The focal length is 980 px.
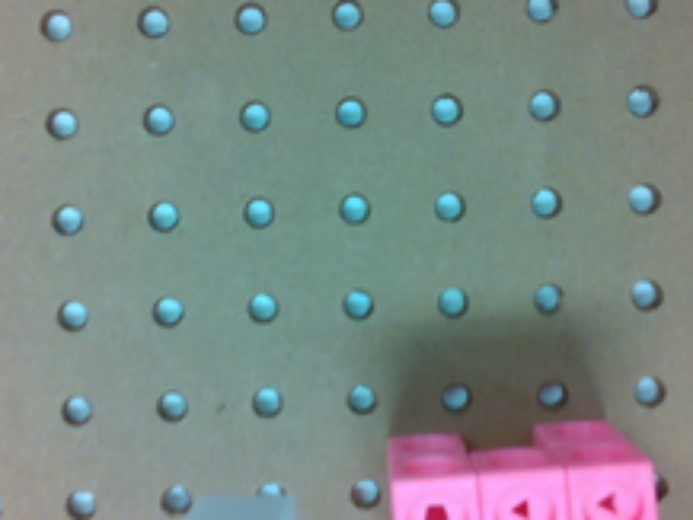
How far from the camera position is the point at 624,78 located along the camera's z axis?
0.835ft

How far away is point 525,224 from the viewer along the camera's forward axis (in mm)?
257

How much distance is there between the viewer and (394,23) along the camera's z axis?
0.254 m

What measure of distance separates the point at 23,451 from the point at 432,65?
14.9 centimetres

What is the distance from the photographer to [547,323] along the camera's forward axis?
0.259 m

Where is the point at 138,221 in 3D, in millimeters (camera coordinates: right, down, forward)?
(-55, -10, 258)

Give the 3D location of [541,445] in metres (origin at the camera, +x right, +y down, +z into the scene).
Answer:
(0.049, 0.047, 0.250)

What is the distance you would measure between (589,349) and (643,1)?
0.302 feet

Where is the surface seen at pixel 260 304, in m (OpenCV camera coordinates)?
(-0.023, 0.012, 0.261)

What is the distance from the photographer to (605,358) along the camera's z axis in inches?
10.22

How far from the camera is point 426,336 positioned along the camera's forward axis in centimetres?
26.0

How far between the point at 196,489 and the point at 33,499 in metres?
0.043

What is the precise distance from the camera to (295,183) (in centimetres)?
25.7

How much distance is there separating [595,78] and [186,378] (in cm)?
13.3

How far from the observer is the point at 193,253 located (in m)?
0.259

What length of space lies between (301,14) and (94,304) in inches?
3.70

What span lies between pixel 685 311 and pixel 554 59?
74 mm

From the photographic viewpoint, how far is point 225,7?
254 mm
